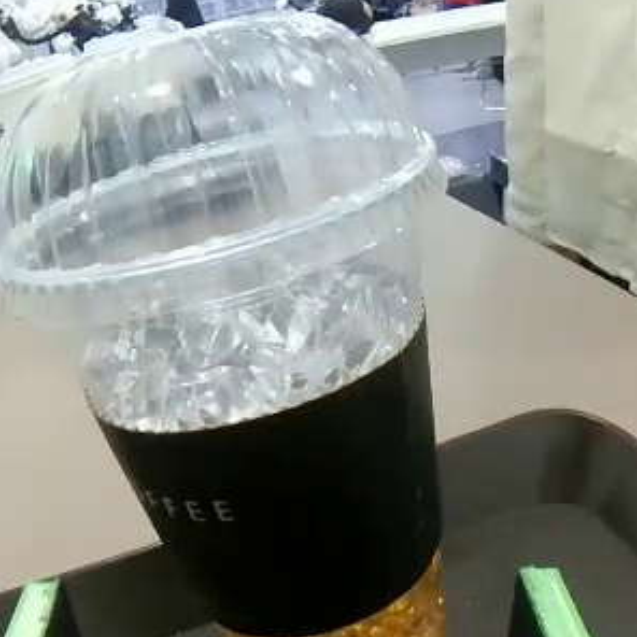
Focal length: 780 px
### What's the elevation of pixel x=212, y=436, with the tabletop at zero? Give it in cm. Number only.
11.8

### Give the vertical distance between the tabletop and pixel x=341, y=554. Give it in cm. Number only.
8.1

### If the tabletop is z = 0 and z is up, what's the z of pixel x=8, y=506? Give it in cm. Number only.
0.0

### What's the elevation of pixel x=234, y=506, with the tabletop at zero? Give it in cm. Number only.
10.0

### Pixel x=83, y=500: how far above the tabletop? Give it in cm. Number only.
0.0

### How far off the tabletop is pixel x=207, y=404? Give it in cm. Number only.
12.4

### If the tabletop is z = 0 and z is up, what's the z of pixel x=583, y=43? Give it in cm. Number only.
11.5

